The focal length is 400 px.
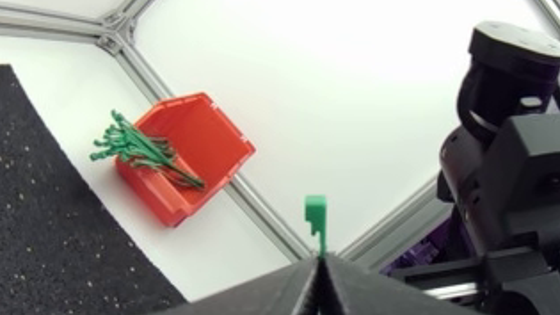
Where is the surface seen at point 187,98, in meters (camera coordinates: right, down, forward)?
(-0.149, -0.093, 0.629)

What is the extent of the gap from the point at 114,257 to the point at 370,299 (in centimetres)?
42.1

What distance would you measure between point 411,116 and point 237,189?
0.382 metres

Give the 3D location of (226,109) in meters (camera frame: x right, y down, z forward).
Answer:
(-0.112, -0.099, 0.831)

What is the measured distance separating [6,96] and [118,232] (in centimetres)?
22.8

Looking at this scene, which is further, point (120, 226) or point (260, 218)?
point (260, 218)

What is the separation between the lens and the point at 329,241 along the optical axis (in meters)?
0.847

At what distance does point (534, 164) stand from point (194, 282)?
1.555 ft

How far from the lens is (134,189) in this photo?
55.9 centimetres

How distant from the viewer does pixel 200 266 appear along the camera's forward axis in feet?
1.862

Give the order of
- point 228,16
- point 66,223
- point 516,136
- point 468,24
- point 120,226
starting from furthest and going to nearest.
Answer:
1. point 228,16
2. point 468,24
3. point 120,226
4. point 66,223
5. point 516,136

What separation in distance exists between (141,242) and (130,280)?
3.36 inches

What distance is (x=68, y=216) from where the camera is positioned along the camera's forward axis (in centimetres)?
40.5

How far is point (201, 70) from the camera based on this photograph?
2.707 feet

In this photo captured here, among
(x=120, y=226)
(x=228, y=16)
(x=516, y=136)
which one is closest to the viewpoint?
(x=516, y=136)

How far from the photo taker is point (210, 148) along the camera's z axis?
0.722 meters

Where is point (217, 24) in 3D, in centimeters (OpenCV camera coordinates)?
(-13.3, -27.6, 80.1)

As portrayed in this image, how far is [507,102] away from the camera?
0.191m

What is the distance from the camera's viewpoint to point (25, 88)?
1.615 feet

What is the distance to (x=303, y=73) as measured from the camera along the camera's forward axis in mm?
791

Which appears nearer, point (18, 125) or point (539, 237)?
point (539, 237)

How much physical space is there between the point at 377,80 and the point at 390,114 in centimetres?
7.2
